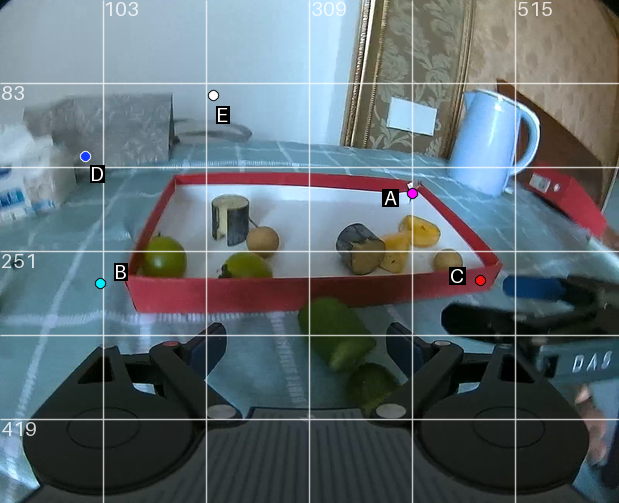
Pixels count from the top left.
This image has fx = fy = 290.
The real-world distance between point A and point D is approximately 20 in.
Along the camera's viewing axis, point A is 15 in out.
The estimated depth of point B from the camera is 8 in.
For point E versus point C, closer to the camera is point C.
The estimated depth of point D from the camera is 14 in.
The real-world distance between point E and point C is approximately 29 in.
